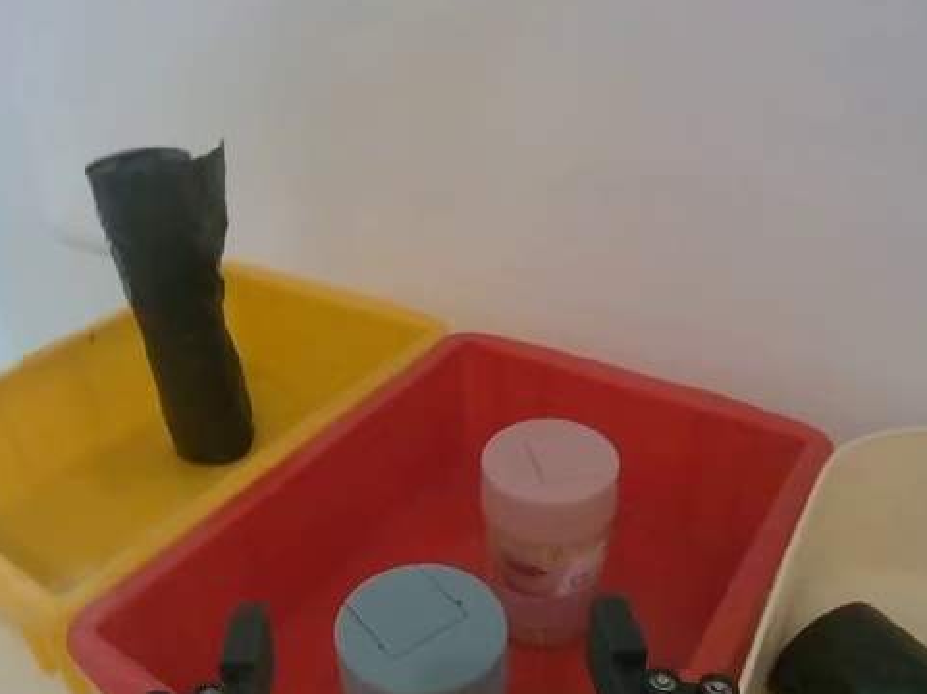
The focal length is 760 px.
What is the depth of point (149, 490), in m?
0.408
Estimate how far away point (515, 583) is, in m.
0.284
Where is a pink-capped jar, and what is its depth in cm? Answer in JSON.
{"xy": [550, 471], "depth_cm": 26.8}
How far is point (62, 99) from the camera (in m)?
0.597
